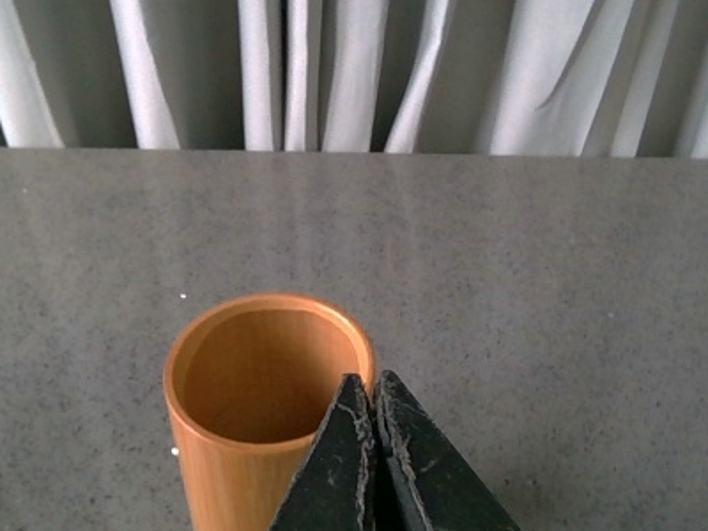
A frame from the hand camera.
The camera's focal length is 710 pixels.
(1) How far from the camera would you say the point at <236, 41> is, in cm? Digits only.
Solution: 60.7
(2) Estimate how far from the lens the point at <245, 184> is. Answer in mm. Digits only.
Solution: 605
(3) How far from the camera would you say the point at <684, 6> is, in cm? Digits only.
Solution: 57.9
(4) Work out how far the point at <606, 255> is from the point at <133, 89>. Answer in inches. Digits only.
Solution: 16.6
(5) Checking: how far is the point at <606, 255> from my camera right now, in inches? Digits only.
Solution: 21.3
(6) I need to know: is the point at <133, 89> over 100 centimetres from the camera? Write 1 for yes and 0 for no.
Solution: 0
